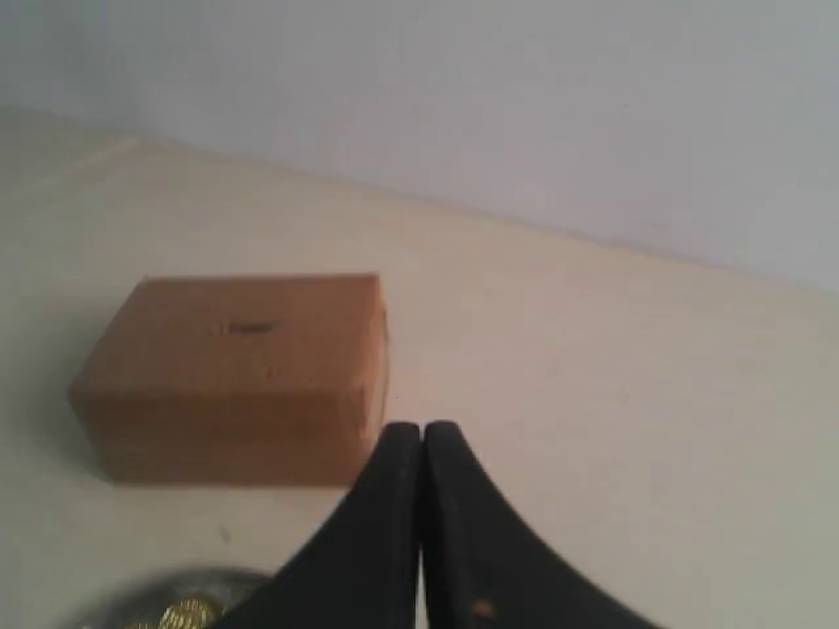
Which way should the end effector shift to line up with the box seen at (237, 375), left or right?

left

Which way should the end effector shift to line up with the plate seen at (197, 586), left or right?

left

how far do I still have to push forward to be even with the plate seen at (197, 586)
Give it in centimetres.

around 21.5 centimetres

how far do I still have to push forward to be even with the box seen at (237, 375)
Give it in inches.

around 10.7 inches

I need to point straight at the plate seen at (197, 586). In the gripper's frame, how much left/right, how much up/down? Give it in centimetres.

left 13.5 centimetres, down 24.0 centimetres

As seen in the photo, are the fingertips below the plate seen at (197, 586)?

no

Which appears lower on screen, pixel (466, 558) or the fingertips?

pixel (466, 558)

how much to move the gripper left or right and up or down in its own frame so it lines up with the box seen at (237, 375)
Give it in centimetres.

left 11.4 centimetres, down 12.5 centimetres

